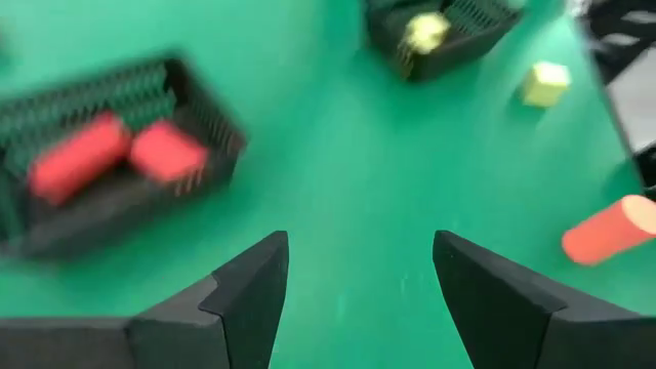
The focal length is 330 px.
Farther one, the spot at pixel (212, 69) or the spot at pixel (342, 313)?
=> The spot at pixel (212, 69).
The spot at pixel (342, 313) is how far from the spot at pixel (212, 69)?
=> 0.255 m.
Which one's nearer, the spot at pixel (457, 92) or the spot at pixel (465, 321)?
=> The spot at pixel (465, 321).
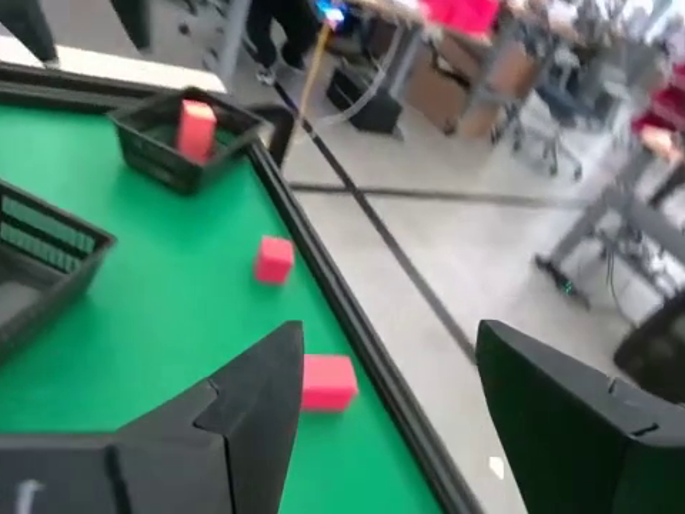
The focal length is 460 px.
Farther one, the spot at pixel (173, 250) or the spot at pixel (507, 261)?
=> The spot at pixel (507, 261).
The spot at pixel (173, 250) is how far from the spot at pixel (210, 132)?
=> 0.157 m.
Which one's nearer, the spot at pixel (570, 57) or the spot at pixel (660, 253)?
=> The spot at pixel (660, 253).
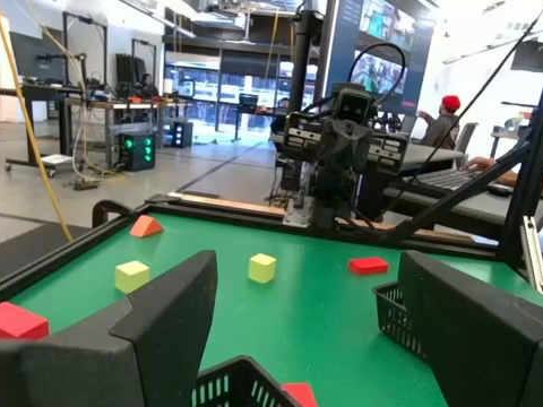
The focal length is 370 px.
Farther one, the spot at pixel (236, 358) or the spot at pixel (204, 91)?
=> The spot at pixel (204, 91).
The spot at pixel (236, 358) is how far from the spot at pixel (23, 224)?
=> 3.005 m.
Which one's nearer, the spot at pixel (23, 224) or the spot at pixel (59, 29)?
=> The spot at pixel (23, 224).
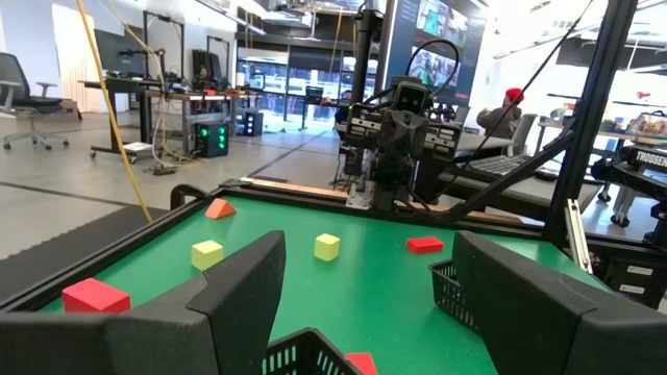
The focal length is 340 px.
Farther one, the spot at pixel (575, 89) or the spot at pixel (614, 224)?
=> The spot at pixel (575, 89).
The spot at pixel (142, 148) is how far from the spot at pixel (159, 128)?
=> 0.671 m.
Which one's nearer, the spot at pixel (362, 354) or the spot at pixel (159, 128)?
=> The spot at pixel (362, 354).
